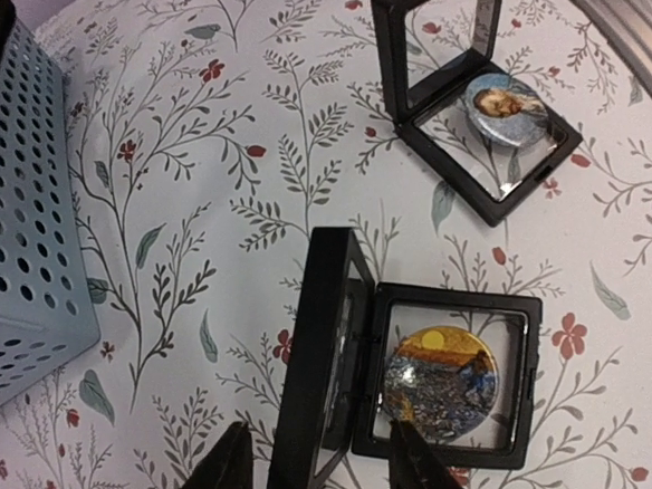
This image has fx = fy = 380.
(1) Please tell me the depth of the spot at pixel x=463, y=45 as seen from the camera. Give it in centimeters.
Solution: 19.3 centimeters.
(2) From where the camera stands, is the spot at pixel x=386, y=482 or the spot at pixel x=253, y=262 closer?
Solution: The spot at pixel x=386, y=482.
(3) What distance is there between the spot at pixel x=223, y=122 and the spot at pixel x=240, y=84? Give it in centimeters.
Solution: 2.9 centimeters.
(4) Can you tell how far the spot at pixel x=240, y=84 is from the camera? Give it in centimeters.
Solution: 21.3 centimeters.
